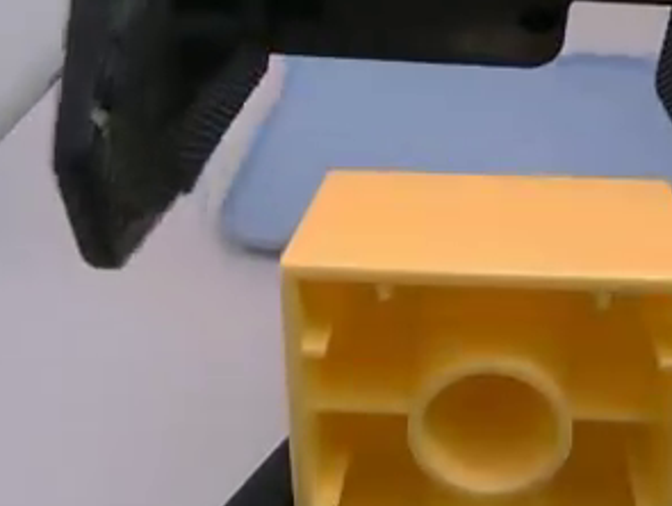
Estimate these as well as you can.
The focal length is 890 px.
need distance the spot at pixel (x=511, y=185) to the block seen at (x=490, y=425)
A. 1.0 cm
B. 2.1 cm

B

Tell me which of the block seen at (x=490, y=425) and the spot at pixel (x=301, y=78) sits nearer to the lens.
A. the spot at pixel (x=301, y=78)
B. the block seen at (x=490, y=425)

B

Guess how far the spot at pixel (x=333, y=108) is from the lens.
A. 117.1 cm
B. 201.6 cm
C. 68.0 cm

C

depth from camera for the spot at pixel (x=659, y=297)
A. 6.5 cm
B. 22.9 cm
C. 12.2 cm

A

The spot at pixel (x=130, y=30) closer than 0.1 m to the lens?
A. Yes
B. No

A

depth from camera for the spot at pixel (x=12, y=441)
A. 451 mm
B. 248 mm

A

